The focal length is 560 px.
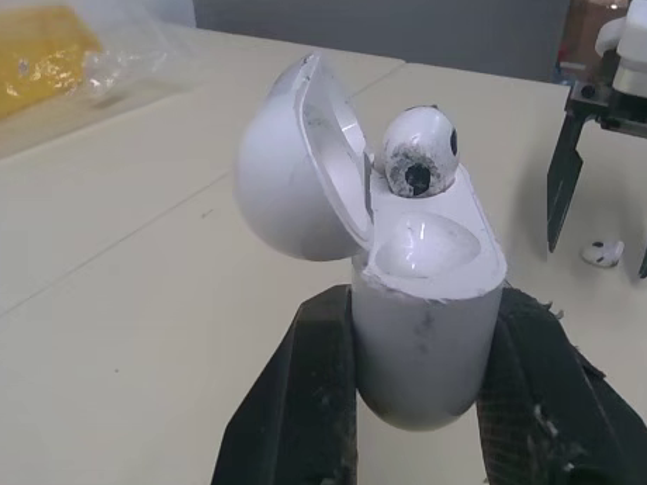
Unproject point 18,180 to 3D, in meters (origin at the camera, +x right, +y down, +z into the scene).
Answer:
(-0.203, -0.041, 0.385)

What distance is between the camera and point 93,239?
0.319 meters

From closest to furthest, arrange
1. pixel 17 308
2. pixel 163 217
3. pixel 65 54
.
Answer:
pixel 17 308
pixel 163 217
pixel 65 54

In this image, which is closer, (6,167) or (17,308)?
(17,308)

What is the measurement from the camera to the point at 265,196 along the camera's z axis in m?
0.072

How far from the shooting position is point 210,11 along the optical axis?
0.820 m

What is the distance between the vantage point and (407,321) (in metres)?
0.067

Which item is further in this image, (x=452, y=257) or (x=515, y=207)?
(x=515, y=207)

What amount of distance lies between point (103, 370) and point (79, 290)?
0.062m

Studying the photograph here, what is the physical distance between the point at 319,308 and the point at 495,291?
0.97 inches

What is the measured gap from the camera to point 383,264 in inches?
2.72

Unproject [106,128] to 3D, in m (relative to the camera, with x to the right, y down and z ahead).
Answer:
(-0.171, -0.090, 0.452)

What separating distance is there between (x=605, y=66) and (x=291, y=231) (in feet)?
0.718

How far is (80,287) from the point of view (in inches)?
11.10

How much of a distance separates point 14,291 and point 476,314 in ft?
0.897

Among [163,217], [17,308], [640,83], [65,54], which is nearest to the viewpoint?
[640,83]

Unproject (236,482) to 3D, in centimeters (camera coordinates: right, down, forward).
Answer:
(-0.9, 2.6, 5.9)

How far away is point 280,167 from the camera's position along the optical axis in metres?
0.070

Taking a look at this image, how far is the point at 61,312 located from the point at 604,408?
25.8cm

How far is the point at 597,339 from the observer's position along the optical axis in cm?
23.9

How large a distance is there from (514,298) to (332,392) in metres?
0.032

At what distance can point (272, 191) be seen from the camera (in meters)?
0.071

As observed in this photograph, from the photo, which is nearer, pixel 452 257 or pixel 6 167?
pixel 452 257
